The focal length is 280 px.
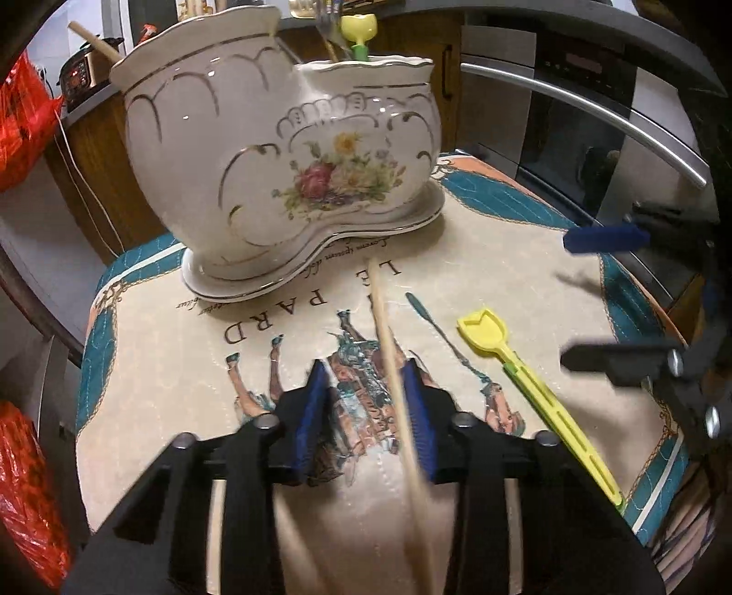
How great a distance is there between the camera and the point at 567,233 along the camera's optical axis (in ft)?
0.444

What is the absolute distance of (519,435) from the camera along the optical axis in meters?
0.102

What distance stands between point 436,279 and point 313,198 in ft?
0.279

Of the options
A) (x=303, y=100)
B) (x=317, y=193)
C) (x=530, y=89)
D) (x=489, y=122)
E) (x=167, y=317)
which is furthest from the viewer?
(x=489, y=122)

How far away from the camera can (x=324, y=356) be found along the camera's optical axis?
135mm

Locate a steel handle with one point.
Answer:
[594, 110]

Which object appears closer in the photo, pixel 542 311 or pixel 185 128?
pixel 185 128

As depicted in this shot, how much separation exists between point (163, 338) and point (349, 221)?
0.139 metres

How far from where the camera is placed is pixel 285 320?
0.151m

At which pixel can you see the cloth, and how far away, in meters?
(525,256), 0.173 meters

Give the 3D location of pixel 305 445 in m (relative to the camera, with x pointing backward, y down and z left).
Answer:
(-0.071, 0.041, 0.016)

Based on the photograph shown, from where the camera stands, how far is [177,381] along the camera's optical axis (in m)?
0.126

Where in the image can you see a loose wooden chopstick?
[389, 348]

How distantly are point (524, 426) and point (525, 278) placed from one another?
0.317 ft

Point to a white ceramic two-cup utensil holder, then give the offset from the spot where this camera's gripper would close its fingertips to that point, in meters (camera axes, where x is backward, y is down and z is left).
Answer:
(283, 150), offset (0.029, -0.096, 0.033)

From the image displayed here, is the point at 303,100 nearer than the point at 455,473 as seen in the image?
No

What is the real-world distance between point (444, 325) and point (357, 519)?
0.103 meters

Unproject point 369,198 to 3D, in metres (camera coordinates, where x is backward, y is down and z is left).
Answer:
(-0.148, -0.056, -0.004)

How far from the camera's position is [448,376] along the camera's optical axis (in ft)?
0.410

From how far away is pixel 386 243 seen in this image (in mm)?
189

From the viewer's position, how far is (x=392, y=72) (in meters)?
0.096

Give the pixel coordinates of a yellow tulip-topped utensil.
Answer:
(359, 30)
